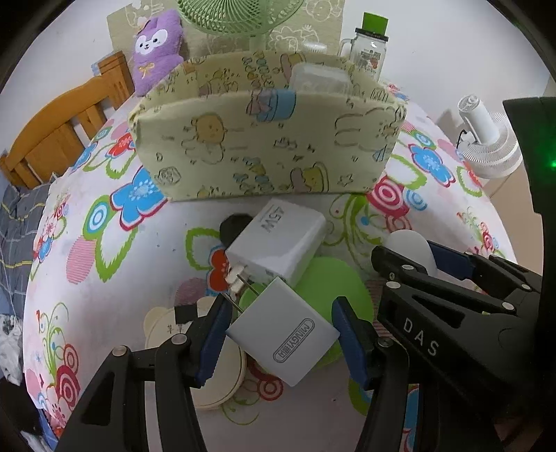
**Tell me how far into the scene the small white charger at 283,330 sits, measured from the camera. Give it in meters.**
About 0.095 meters.

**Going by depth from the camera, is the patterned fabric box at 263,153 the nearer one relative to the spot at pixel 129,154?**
Yes.

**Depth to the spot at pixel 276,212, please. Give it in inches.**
About 5.7 inches.

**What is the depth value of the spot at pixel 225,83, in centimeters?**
About 19.7 centimeters.

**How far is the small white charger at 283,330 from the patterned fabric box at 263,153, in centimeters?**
About 11.2 centimeters.

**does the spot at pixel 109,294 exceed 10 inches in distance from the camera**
No.

